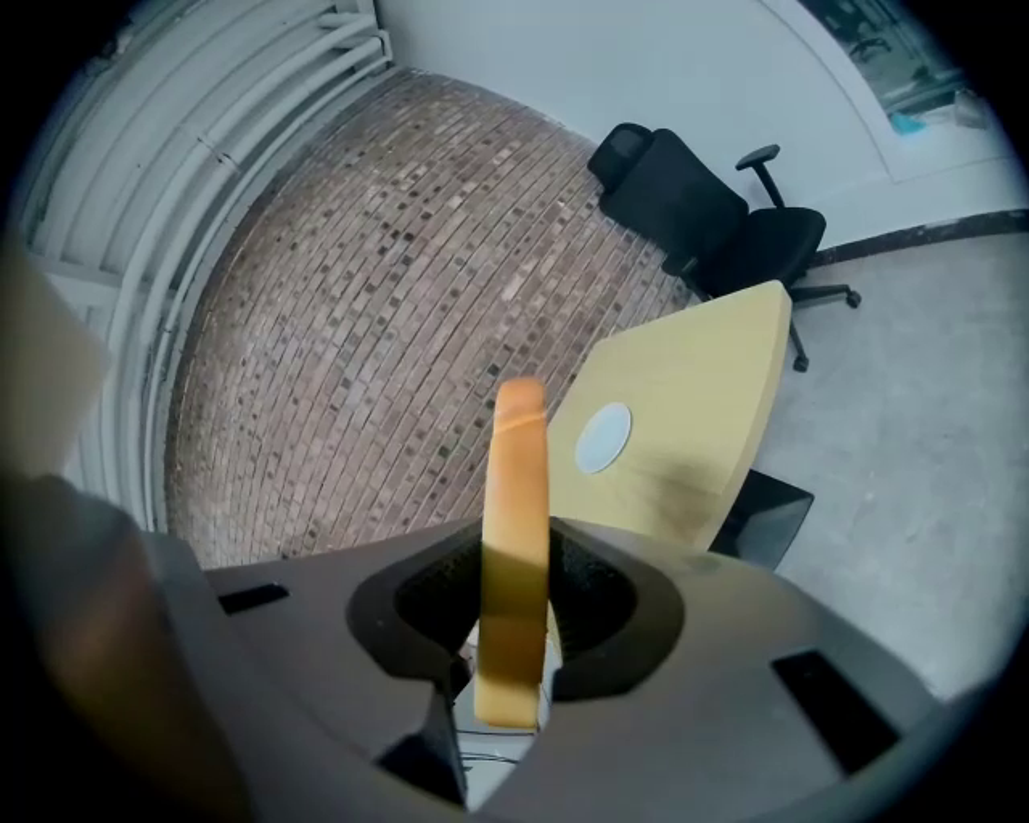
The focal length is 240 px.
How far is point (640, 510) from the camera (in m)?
0.303
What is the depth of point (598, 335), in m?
1.012
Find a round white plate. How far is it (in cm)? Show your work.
Position in the image: (602, 438)
Edge pixels: (585, 474), (620, 403)
Apparent span = √((620 - 585)² + (474 - 403)²) = 79 px
Physical span ≈ 16.1 cm
Depth = focal length · physical span / apparent span = 240 · 16.1 / 79 = 48.9 cm
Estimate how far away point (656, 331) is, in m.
0.500
